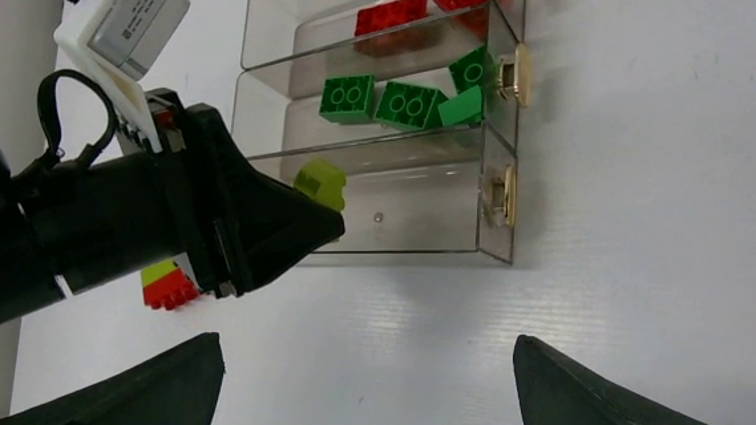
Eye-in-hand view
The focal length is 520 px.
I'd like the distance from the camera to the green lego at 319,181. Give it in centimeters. 31.6 centimeters
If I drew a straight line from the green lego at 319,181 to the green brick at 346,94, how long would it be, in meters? 0.143 meters
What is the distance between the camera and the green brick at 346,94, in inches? 16.7 inches
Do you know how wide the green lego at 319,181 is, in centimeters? 2.9 centimeters
